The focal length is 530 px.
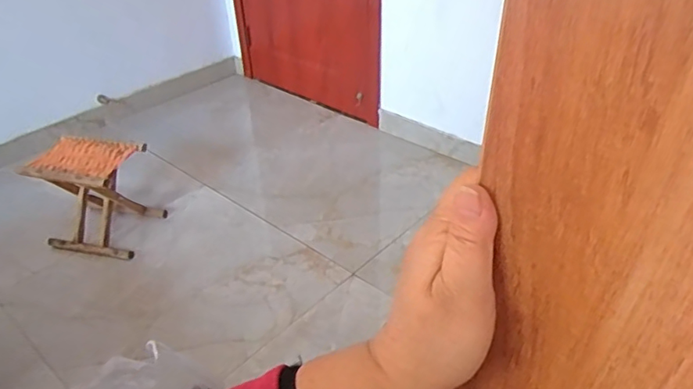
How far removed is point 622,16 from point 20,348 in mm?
1641

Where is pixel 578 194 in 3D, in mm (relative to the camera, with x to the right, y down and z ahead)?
(88, 0, 200)

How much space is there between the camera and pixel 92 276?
1599mm

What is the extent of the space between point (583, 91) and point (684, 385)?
12.4cm

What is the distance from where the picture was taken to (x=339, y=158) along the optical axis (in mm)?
2046

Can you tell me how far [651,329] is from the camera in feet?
0.669

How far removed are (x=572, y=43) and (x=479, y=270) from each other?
0.101m

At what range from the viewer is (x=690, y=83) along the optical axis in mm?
158

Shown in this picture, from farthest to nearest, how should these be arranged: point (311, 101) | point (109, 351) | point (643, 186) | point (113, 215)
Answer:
point (311, 101), point (113, 215), point (109, 351), point (643, 186)

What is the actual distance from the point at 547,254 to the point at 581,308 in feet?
0.089

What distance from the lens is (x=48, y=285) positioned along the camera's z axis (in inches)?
61.90

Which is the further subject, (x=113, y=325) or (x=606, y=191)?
(x=113, y=325)

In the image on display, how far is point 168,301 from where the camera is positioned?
5.218 feet

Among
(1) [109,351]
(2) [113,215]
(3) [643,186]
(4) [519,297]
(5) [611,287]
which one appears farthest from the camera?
(2) [113,215]

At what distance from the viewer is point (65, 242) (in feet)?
5.348

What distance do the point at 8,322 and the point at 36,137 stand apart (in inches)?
34.62

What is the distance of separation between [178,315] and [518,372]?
132.0 cm

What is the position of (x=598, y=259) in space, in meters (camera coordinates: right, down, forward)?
(0.099, 0.026, 0.206)

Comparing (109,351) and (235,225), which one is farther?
(235,225)

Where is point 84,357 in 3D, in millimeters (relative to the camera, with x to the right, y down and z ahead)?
(-695, 433, 1400)

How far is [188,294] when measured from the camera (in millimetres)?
1594

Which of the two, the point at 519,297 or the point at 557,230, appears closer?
the point at 557,230

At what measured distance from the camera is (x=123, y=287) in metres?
1.579
